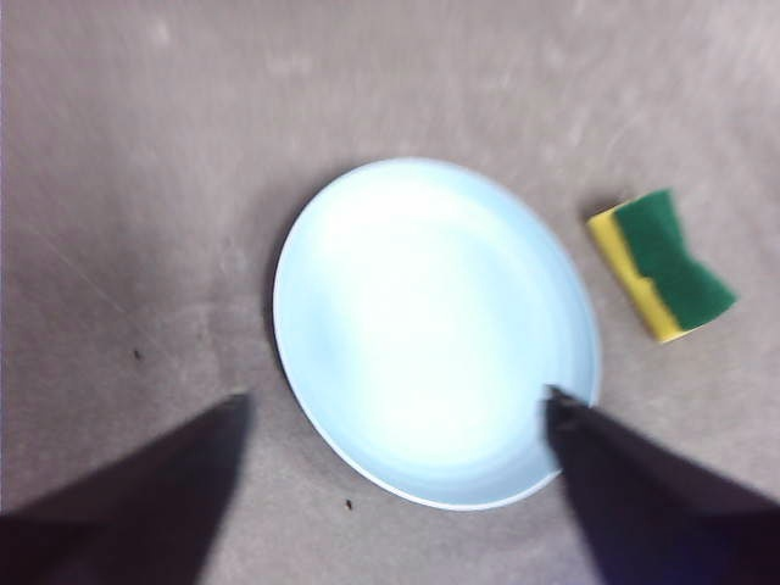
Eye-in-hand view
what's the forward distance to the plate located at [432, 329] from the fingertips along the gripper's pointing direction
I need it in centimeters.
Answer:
About 18.5 centimeters
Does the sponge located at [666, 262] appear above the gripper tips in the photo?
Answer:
Yes
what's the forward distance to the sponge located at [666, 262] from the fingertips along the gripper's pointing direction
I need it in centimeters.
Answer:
About 26.8 centimeters
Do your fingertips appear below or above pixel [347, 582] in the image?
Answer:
Above
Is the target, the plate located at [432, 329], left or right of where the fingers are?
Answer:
Right
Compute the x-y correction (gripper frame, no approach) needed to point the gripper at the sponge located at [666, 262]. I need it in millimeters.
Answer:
Right by 192 millimeters, down by 47 millimeters
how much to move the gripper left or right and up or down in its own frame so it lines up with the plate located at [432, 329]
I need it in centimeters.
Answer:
Right by 1.9 centimeters, down by 6.3 centimeters
